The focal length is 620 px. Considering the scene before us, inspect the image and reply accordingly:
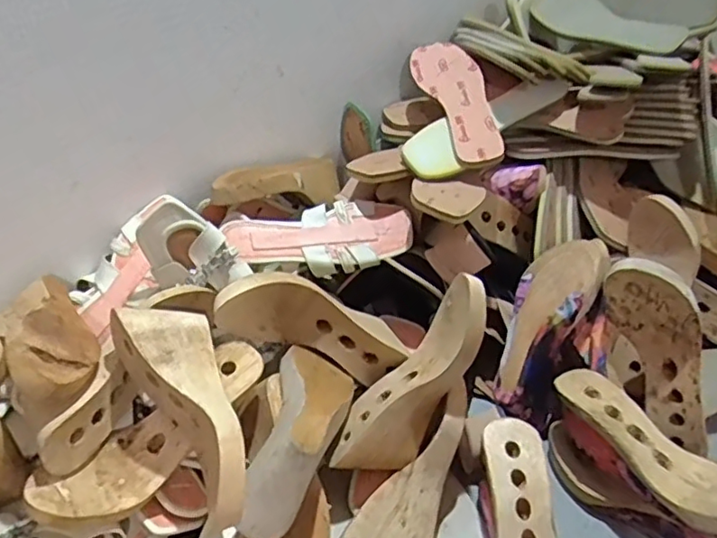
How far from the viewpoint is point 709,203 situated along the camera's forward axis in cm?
82.4

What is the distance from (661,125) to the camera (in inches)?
32.12

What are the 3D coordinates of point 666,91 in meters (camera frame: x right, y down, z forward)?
(0.399, -0.230, 0.800)

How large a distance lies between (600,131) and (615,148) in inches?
1.50

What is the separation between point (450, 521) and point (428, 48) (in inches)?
23.96

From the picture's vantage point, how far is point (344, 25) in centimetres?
79.4

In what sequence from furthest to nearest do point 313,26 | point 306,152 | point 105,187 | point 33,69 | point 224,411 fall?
point 306,152 → point 313,26 → point 105,187 → point 33,69 → point 224,411

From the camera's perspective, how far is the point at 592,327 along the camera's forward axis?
69.5 cm

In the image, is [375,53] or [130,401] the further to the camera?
[375,53]

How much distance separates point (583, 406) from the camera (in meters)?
0.63

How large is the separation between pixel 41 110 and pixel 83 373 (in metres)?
0.28

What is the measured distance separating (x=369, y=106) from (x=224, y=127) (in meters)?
0.23

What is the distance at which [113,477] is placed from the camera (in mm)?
569

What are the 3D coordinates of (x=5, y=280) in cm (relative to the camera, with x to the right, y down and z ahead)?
(-39.1, 1.2, 68.5)

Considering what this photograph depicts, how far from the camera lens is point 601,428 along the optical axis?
2.008 ft

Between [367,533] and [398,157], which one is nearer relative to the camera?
[367,533]

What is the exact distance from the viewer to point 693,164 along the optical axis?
0.84m

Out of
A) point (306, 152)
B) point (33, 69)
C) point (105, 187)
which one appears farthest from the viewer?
point (306, 152)

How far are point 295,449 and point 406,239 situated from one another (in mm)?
319

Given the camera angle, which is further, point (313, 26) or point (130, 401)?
point (313, 26)

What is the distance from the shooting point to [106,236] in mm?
725

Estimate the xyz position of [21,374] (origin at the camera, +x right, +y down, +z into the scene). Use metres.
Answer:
(-0.284, 0.089, 0.520)

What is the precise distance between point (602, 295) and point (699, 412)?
6.25 inches
